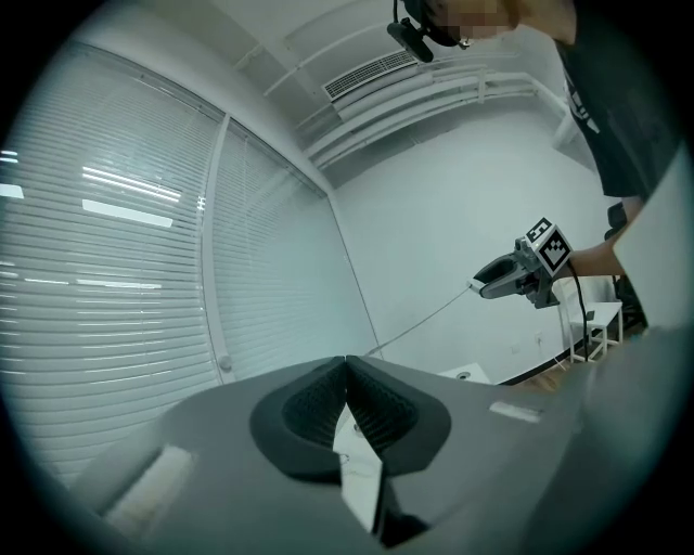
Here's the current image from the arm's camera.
Q1. Which is closest to the camera between point (x=369, y=218) and point (x=335, y=343)?
A1. point (x=335, y=343)

Q2. Please determine whether point (x=461, y=337) is closer to the camera than point (x=380, y=207). Yes or no?
A2. Yes

Q3. 10 ft — is point (x=376, y=203) closer than that to the camera? Yes or no?
A3. Yes

